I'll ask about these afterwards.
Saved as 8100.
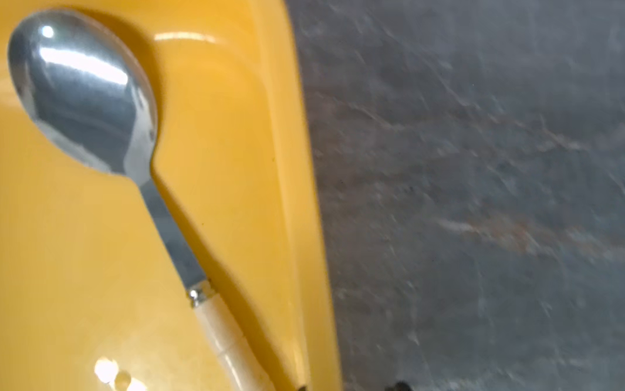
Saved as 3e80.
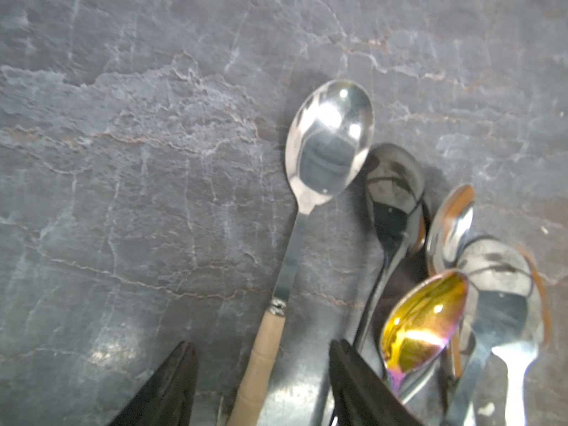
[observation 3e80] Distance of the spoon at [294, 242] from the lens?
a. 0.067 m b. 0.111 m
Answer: b.
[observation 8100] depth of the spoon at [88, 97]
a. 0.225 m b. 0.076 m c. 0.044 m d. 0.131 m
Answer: d.
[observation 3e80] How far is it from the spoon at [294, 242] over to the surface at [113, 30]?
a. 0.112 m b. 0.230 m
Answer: a.
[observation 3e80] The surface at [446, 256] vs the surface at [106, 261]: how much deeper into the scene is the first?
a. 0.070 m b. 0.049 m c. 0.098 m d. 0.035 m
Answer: d.
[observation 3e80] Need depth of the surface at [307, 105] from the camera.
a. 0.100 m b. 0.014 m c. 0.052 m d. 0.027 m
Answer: a.
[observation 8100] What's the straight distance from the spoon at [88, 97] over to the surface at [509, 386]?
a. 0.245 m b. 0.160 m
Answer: b.
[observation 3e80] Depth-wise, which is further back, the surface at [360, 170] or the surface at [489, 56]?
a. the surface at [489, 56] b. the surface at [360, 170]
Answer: a.
